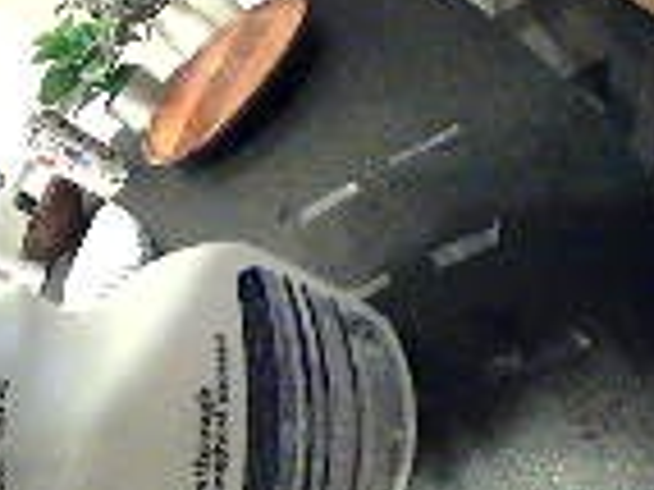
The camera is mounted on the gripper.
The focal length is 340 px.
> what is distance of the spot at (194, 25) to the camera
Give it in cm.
Somewhere near 43.5 centimeters.
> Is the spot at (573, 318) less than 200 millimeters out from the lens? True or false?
True.
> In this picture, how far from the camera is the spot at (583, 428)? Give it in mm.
Maybe 108 millimeters.
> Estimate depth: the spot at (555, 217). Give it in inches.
Maybe 5.8 inches.
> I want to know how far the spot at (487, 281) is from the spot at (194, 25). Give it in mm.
Just about 516 millimeters.
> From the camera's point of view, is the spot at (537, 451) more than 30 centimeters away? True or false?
False.
